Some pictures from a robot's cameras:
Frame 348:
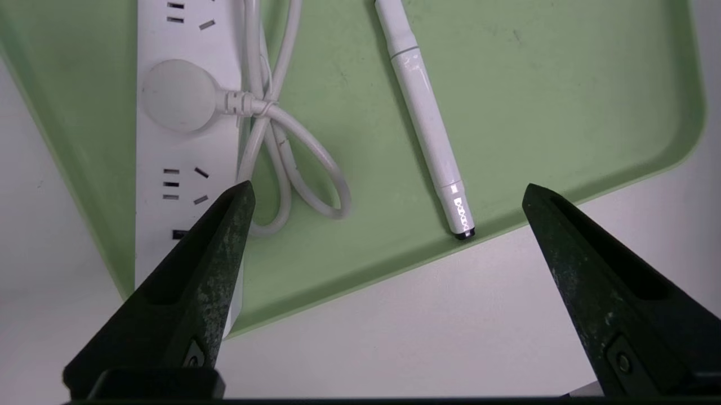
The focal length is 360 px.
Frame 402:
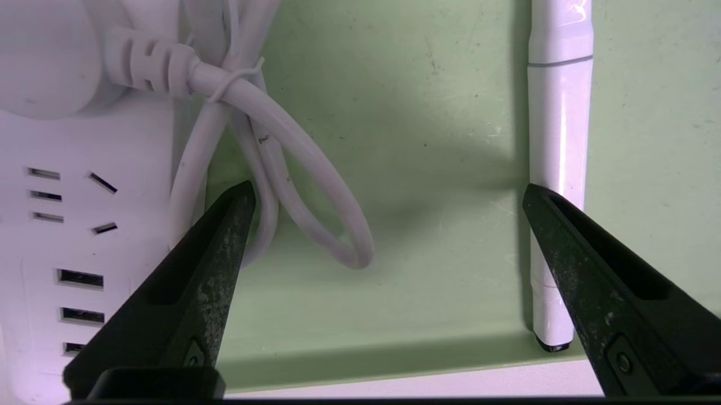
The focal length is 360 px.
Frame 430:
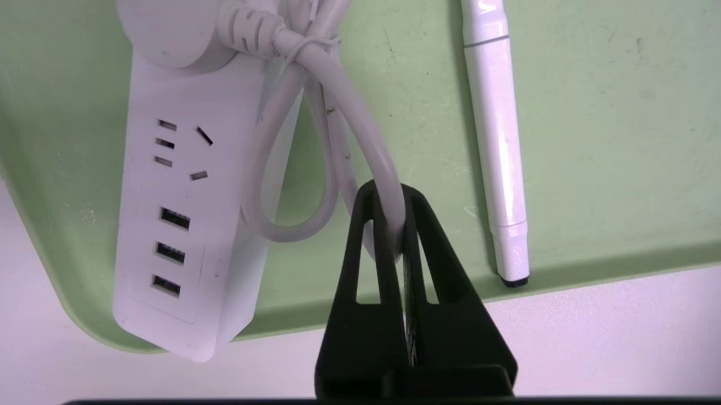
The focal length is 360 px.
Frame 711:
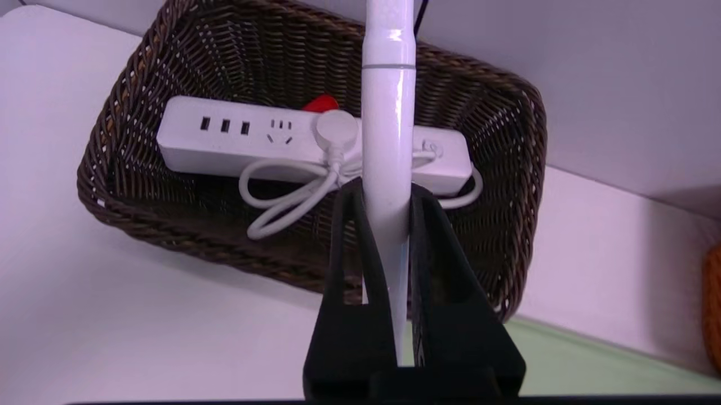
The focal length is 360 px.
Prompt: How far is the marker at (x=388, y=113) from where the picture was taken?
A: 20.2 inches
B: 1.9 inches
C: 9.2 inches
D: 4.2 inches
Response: D: 4.2 inches

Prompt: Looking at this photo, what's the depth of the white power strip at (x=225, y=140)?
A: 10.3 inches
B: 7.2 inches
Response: A: 10.3 inches

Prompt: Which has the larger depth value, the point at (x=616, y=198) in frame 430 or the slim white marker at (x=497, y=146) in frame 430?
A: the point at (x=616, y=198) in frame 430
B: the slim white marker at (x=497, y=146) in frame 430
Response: A: the point at (x=616, y=198) in frame 430

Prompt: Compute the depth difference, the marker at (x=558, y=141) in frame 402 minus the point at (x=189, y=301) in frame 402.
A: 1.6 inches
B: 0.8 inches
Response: A: 1.6 inches

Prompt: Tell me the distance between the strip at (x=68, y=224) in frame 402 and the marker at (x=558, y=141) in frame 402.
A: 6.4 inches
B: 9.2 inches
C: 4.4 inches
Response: A: 6.4 inches

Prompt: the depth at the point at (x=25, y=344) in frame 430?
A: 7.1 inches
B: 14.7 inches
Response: A: 7.1 inches

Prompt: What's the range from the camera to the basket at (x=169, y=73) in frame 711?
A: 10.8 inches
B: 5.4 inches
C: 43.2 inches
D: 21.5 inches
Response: A: 10.8 inches

